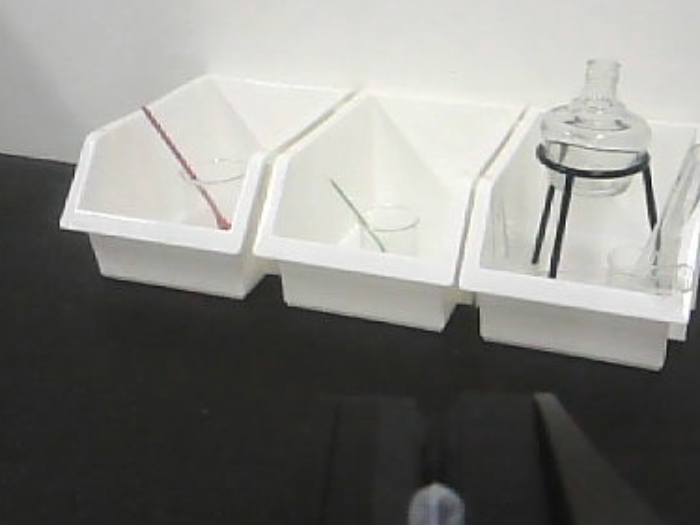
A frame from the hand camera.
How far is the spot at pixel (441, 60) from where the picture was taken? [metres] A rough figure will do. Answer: 0.79 metres.
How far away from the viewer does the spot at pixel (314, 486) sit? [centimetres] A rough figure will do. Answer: 10 centimetres.
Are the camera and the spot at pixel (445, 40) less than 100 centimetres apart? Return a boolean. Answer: True
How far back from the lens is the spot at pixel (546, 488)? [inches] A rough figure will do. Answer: 4 inches.
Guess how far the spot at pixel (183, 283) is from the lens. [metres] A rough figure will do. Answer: 0.73 metres.
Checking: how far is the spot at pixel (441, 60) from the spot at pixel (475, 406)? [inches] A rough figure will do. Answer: 28 inches.
